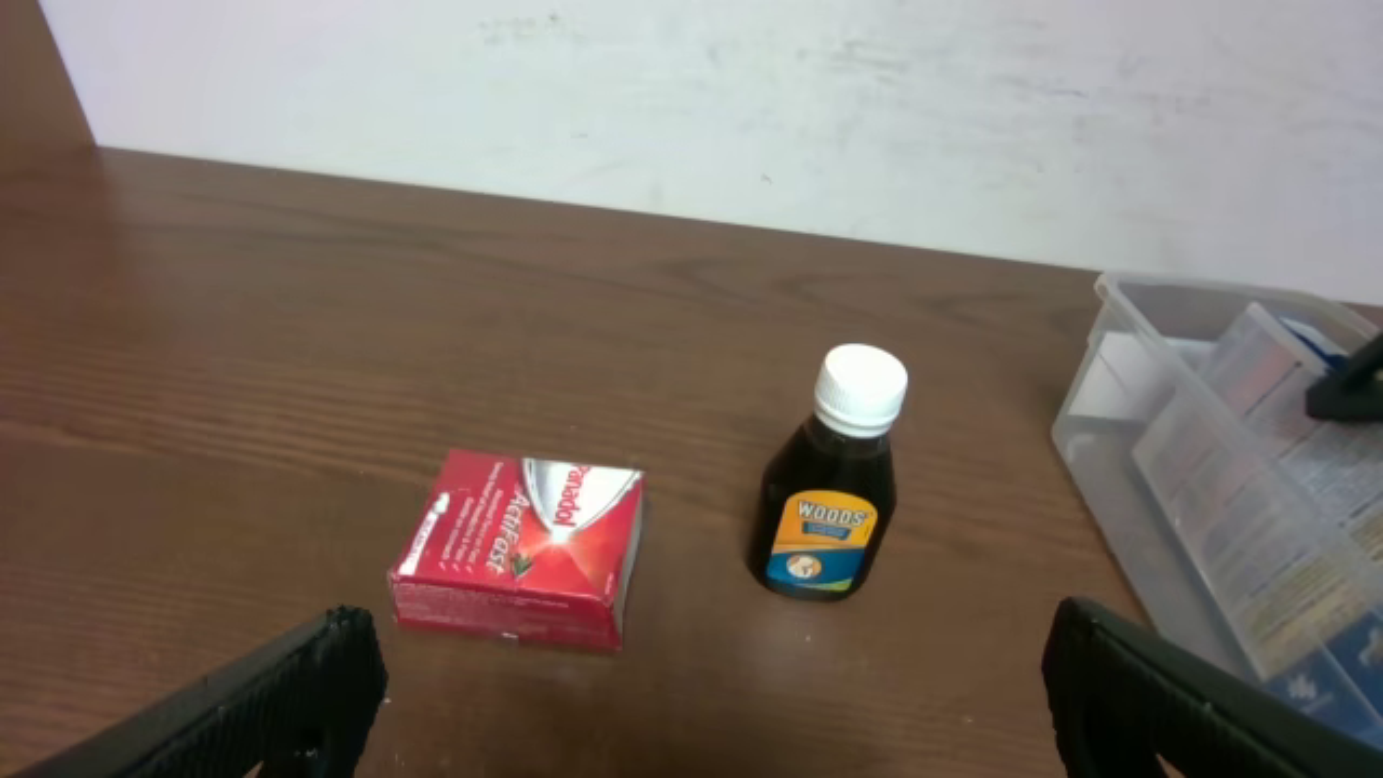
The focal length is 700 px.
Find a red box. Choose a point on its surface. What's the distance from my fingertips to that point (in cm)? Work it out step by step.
Where the fingertips would meet: at (689, 639), depth ≈ 9.5 cm
Red box: at (515, 562), depth ≈ 26.1 cm
Ahead = object depth − fingertip depth = 26.1 − 9.5 = 16.6 cm
Right of the fingertips ≈ -6.7 cm
Down from the fingertips ≈ 3.0 cm
Distance = √(ahead² + right² + down²) = √(16.6² + (-6.7)² + 3.0²) = 18.2 cm
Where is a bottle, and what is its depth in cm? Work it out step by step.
Pixel: (828, 498)
Opposite edges: (772, 461), (894, 482)
Size in the image = √((894 − 772)² + (482 − 461)²) = 124 px
Real size ≈ 4.6 cm
Distance from the camera = focal length × real size ÷ size in the image = 700 × 4.6 ÷ 124 = 26.0 cm
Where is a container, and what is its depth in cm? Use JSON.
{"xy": [1293, 638], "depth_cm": 23.6}
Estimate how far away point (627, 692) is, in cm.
25.9
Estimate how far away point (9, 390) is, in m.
0.355
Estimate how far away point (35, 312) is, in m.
0.409
